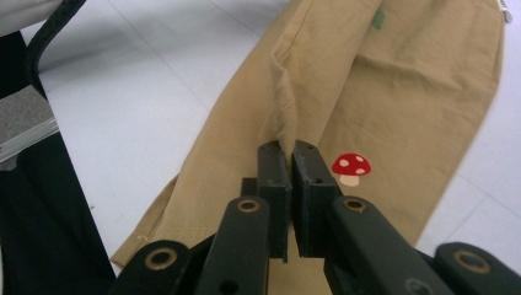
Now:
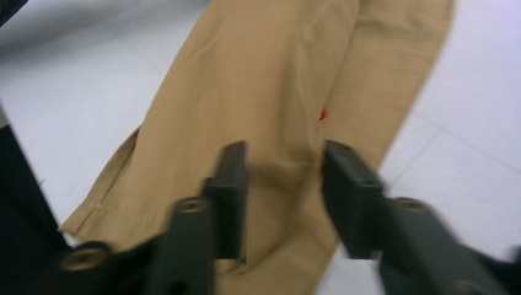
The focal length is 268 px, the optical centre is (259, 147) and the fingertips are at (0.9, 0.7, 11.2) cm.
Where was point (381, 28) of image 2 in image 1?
[426, 83]
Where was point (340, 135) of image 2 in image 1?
[385, 194]
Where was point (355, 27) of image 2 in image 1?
[400, 79]
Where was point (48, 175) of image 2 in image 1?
[98, 200]
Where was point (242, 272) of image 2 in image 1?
out of view
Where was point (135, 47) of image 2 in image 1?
[183, 79]
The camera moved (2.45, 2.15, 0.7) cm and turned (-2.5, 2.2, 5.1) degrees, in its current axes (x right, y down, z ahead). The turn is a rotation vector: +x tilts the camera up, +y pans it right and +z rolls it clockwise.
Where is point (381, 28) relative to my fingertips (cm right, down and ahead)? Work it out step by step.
Same point in image 1: (426, 83)
Lens distortion: small
Without the rotation = (426, 83) rotated by (2.5, -2.2, -5.1) degrees = (407, 58)
Disparity in y = 58 - 28 = 30 px
Pixels from centre = 58 - 147 = -89 px
Depth = (focal length · move down - pixels from centre · move ahead) / disparity = (268 · 2.15 - (-89) · 0.7) / 30 = (576.2 - (-62.3)) / 30 = 638.5 / 30 = 21.3 cm
Right of the camera = (x - centre x) · depth / focal length = (381 - 259) · 21.3 / 268 = 9.7 cm
Down from the camera = (y - centre y) · depth / focal length = (28 - 147) · 21.3 / 268 = -9.5 cm
Offset = (right, down, depth) - fingertips = (9.7, -9.5, 21.3) - (0.9, 0.7, 11.2) = (8.8, -10.2, 10.1) cm
Between the fingers? no
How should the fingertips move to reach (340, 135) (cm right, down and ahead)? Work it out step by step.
Same point in image 1: (385, 194)
Lens distortion: small
Without the rotation = (385, 194) rotated by (2.5, -2.2, -5.1) degrees = (375, 171)
Disparity in y = 171 - 135 = 36 px
Pixels from centre = 171 - 147 = 24 px
Depth = (focal length · move down - pixels from centre · move ahead) / disparity = (268 · 2.15 - 24 · 0.7) / 36 = (576.2 - 16.8) / 36 = 559.4 / 36 = 15.5 cm
Right of the camera = (x - centre x) · depth / focal length = (340 - 259) · 15.5 / 268 = 4.7 cm
Down from the camera = (y - centre y) · depth / focal length = (135 - 147) · 15.5 / 268 = -0.7 cm
Offset = (right, down, depth) - fingertips = (4.7, -0.7, 15.5) - (0.9, 0.7, 11.2) = (3.8, -1.4, 4.3) cm
Between the fingers? no
